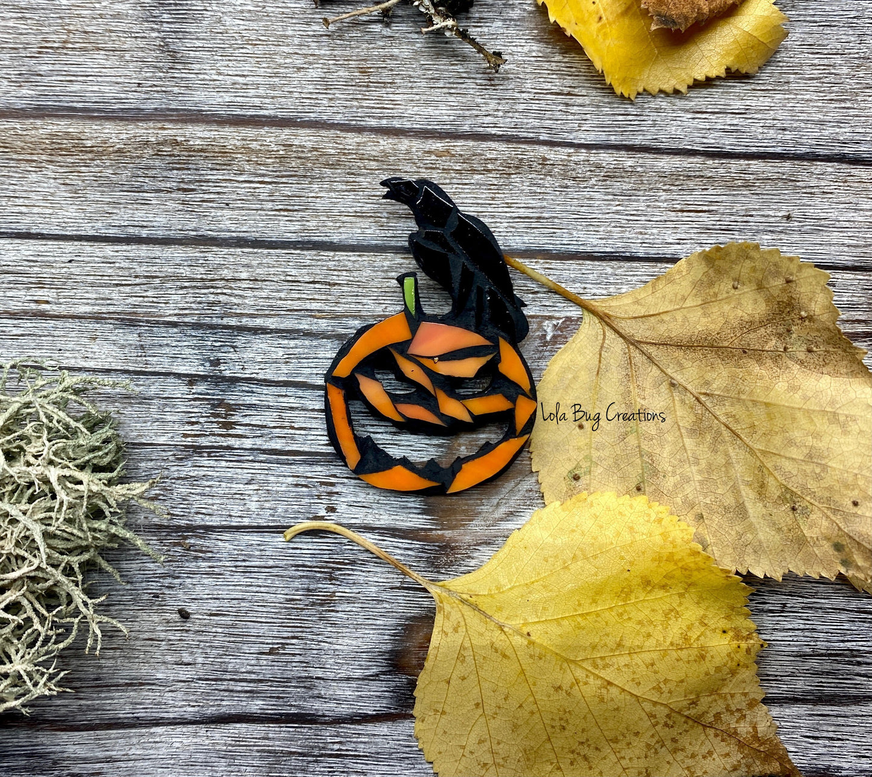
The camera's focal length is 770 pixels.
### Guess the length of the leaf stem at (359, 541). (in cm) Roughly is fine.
2

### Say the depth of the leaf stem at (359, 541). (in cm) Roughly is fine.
11

